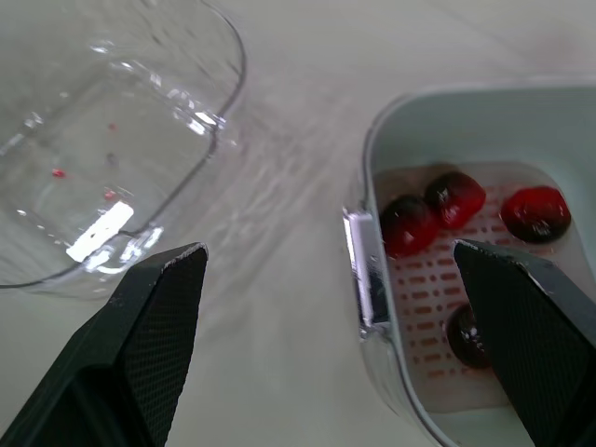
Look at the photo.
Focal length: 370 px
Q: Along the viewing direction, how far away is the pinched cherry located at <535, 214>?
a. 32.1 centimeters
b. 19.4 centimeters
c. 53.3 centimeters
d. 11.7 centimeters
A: b
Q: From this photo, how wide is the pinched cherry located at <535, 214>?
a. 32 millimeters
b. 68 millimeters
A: a
